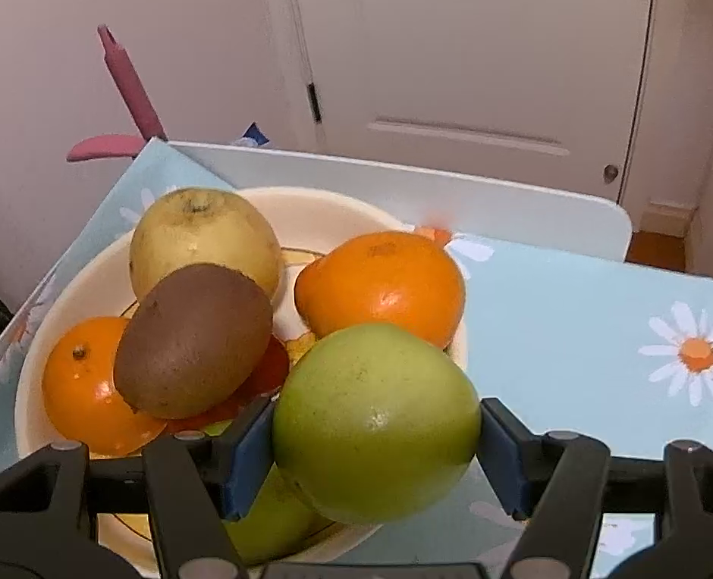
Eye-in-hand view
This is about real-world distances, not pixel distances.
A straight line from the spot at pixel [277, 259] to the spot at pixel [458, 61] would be 103.1 cm long.
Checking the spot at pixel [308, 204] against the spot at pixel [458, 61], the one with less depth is the spot at pixel [308, 204].
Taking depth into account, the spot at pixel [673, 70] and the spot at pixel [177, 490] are 118.7 cm apart.
